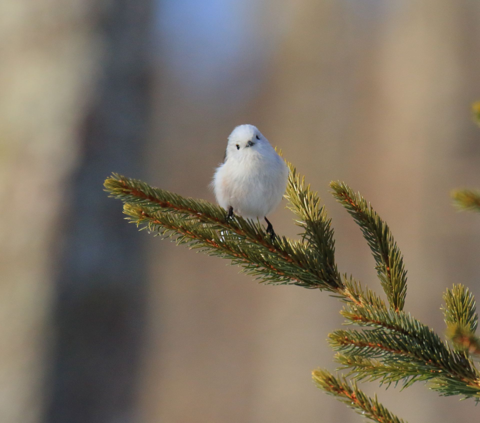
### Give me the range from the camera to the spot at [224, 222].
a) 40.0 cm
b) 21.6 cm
a) 40.0 cm

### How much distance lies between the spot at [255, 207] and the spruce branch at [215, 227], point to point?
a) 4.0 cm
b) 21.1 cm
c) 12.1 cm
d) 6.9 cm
c) 12.1 cm

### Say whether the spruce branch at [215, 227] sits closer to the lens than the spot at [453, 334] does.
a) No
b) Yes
a) No

